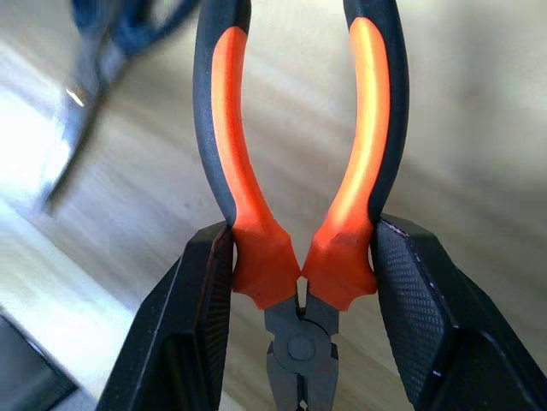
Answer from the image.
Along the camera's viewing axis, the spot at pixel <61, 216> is 7.7 in out.
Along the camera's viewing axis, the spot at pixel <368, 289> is 3.5 in out.
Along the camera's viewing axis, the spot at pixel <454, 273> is 2.5 in out.
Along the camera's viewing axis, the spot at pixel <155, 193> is 7.1 in out.
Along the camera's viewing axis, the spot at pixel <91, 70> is 7.4 in out.
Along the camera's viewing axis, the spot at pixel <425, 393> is 2.5 in out.
